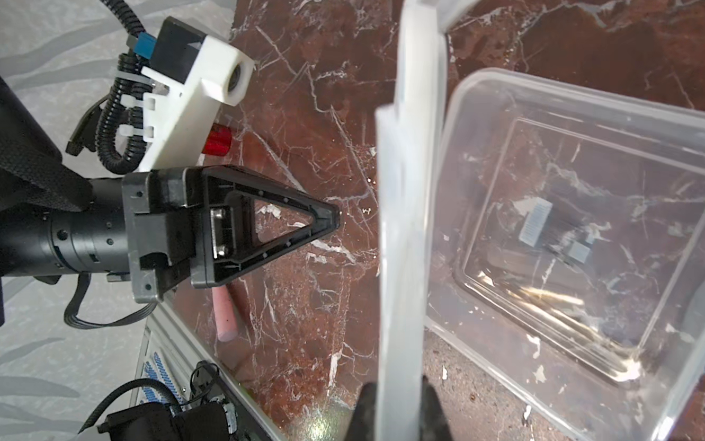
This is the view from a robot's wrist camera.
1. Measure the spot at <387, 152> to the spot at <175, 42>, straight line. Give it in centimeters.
approx. 19.4cm
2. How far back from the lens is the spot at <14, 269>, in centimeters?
approx. 23.9cm
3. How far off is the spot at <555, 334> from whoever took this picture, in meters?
approx. 0.262m
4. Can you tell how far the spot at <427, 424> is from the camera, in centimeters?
approx. 7.8cm
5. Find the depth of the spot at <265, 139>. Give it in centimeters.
approx. 52.9cm
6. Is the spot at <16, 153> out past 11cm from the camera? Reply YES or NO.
YES
